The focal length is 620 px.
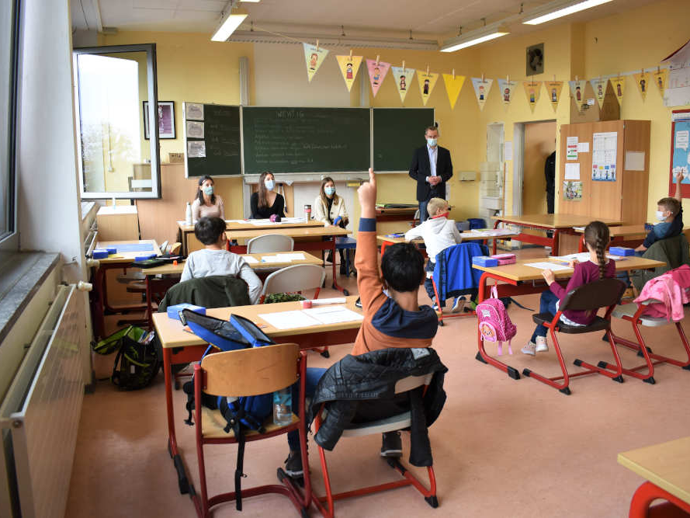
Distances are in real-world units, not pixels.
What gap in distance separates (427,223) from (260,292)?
2235 mm

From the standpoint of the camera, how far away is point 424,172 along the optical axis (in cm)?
761

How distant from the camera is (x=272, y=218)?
22.5 feet

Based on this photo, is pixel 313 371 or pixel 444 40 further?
pixel 444 40

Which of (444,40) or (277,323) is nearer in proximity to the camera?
(277,323)

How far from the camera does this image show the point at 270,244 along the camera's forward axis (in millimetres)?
5905

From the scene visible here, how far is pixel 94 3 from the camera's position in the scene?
6.75m

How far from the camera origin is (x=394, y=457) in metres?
2.94

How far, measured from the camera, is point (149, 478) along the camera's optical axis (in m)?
2.81

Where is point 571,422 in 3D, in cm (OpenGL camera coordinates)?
(123, -89, -342)

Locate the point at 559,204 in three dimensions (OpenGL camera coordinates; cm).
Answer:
(295, 75, -864)

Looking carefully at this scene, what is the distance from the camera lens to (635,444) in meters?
3.15

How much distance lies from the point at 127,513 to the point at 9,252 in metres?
1.66

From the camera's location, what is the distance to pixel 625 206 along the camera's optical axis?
7.71 meters

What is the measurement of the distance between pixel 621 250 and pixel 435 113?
587cm

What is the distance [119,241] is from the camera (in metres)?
5.78

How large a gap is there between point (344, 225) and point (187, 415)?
13.5ft

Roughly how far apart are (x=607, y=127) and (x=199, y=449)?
6.97m

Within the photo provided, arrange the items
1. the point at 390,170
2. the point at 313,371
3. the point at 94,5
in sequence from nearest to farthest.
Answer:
1. the point at 313,371
2. the point at 94,5
3. the point at 390,170

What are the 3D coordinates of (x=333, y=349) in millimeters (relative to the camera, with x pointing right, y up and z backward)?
(-89, -689, -4734)

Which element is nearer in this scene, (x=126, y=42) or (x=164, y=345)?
(x=164, y=345)

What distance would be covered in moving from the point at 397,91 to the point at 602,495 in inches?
316

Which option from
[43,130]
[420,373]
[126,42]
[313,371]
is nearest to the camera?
[420,373]
